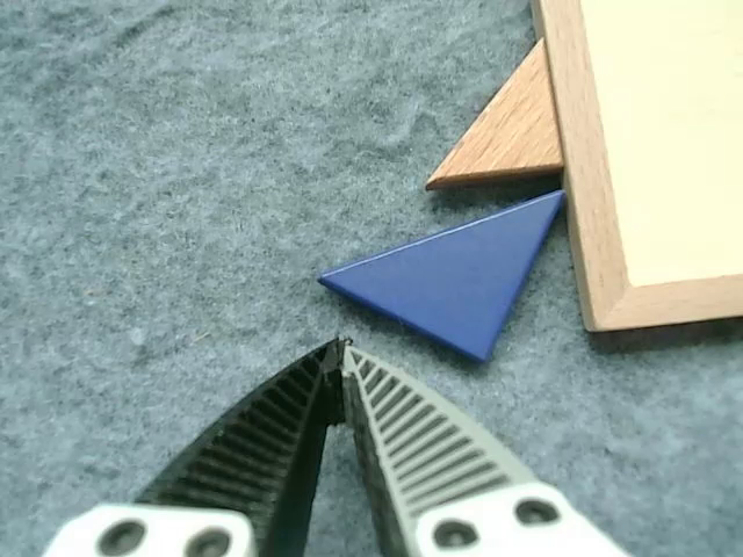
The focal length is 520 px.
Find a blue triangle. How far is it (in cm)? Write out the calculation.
Pixel: (459, 280)
Edges: (440, 233), (484, 360)
Apparent size = √((484 − 440)² + (360 − 233)²) = 134 px
Real size ≈ 3.3 cm
Depth = focal length × real size ÷ apparent size = 520 × 3.3 ÷ 134 = 12.8 cm
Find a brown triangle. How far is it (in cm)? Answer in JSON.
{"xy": [511, 139], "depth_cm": 13.2}
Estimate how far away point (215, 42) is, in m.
0.153
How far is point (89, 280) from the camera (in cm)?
15.0
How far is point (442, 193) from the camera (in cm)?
14.1
